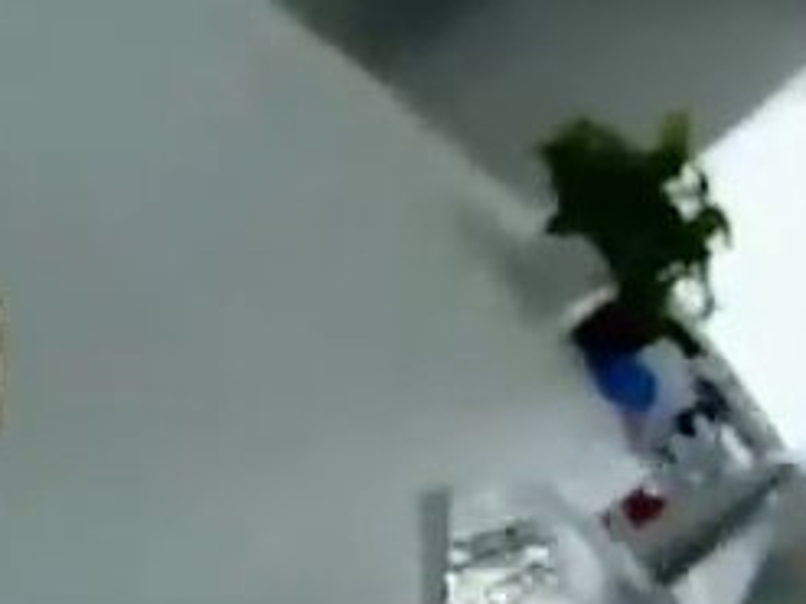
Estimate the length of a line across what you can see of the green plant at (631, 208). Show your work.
True span ≈ 31.0 cm
Opposite edges: (599, 125), (668, 301)
Apparent span = √((668 − 599)² + (301 − 125)²) = 189 px
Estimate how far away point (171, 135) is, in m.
0.433
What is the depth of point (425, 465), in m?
0.413
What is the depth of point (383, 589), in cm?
30.0
